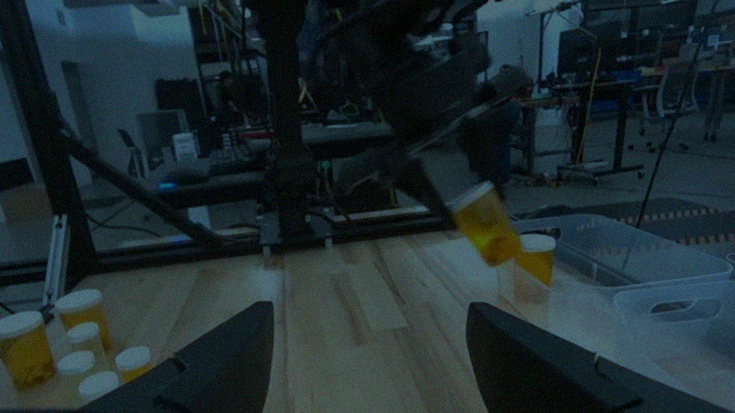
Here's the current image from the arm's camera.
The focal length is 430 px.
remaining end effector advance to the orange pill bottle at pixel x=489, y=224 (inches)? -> 10.3
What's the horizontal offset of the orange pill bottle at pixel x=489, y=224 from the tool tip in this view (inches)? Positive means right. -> 4.8
